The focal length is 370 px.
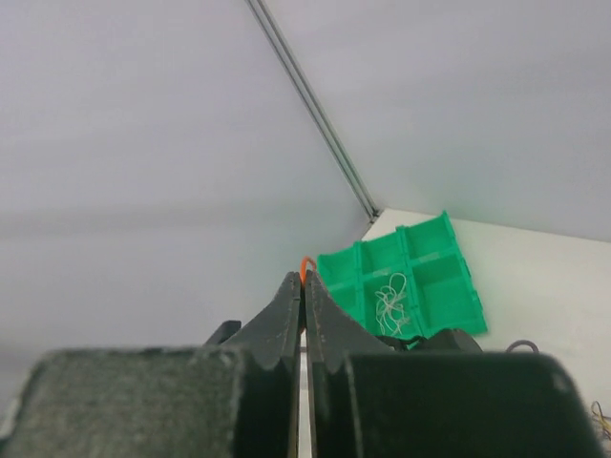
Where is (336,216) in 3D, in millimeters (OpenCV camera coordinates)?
(92, -55, 1148)

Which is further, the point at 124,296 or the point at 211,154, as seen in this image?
the point at 211,154

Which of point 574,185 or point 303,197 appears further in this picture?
point 303,197

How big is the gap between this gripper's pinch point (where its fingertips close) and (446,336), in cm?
43.2

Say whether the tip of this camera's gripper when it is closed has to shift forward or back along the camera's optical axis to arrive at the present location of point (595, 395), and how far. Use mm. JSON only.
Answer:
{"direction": "forward", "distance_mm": 432}

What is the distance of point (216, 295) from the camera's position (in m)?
0.94

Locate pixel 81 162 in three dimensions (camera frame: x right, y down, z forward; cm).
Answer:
(-43.2, -13.7, 70.8)

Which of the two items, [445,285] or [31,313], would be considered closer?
[31,313]

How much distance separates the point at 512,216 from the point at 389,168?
32.6 centimetres

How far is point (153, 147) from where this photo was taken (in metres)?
0.78

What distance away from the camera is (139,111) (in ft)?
2.47

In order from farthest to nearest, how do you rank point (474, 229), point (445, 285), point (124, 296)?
point (474, 229) > point (445, 285) > point (124, 296)

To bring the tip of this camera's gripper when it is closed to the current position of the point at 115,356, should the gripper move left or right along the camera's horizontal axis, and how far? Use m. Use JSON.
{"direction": "left", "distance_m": 0.016}

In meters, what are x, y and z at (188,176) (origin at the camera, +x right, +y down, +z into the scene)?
(-0.267, -0.131, 0.841)

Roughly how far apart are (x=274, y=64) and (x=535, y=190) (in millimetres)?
665

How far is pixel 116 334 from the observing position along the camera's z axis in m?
0.81

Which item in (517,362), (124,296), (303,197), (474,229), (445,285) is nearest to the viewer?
(517,362)

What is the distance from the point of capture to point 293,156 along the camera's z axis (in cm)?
101.2

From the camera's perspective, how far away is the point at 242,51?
34.10 inches

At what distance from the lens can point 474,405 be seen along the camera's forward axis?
0.03 metres

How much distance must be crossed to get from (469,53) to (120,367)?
0.75 m

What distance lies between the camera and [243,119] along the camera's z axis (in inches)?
35.48

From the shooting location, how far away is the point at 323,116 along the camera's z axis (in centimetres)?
102.4

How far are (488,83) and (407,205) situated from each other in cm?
47.6

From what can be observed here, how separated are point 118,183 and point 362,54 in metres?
0.57

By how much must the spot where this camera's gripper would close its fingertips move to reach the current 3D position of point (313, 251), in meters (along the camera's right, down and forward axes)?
(0.022, 0.035, 0.969)

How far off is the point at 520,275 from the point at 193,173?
75.3 cm
